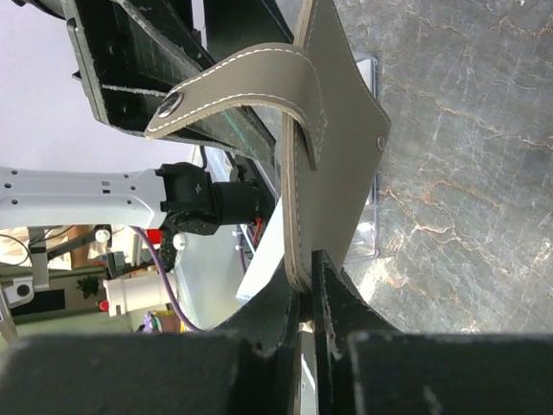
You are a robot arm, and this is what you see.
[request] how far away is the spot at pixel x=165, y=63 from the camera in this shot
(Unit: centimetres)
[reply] 18.5 centimetres.
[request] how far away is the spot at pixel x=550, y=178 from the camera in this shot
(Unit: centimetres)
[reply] 24.3 centimetres.
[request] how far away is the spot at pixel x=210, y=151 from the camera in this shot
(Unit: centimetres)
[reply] 79.1 centimetres.
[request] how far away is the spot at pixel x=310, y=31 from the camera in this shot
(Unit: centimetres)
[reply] 12.5 centimetres.
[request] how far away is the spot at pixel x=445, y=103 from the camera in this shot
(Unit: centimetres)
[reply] 31.3 centimetres.
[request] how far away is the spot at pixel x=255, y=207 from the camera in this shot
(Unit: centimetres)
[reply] 59.5 centimetres.
